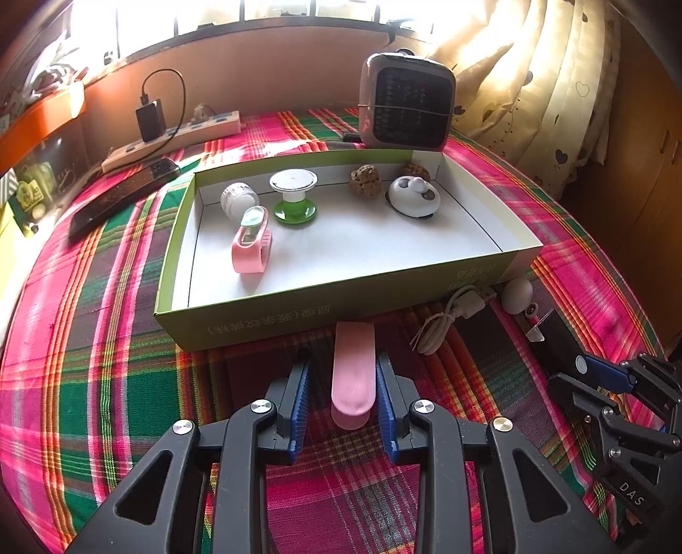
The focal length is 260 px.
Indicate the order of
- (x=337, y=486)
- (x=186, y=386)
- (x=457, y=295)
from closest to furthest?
(x=337, y=486) → (x=186, y=386) → (x=457, y=295)

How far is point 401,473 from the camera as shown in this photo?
95 millimetres

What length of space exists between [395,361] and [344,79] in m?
0.563

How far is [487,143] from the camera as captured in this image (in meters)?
0.575

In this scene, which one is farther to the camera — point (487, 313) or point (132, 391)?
point (487, 313)

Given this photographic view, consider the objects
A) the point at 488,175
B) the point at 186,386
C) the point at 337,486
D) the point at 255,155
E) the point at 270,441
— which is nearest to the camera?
the point at 270,441

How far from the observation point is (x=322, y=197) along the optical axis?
214 mm

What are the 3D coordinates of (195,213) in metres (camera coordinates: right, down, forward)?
(-0.113, -0.059, 0.176)

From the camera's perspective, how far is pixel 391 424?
0.071 m

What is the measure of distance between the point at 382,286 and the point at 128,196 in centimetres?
28.5

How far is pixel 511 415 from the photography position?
11.0 centimetres

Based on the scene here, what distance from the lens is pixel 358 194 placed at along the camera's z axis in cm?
20.8

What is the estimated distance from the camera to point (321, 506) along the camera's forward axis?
0.084m

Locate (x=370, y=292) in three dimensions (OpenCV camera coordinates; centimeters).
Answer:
(1.4, 0.1, 12.2)

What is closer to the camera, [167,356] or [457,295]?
[167,356]

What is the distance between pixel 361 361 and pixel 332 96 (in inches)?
22.08

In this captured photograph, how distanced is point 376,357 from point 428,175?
18.9cm

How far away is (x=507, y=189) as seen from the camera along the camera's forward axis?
0.913 ft

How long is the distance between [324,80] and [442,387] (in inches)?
22.62

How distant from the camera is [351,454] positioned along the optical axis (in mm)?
100

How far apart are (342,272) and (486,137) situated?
2.338 feet

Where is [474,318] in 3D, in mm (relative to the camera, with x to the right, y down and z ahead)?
(84, 18, 150)

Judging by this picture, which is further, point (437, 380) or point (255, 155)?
point (255, 155)
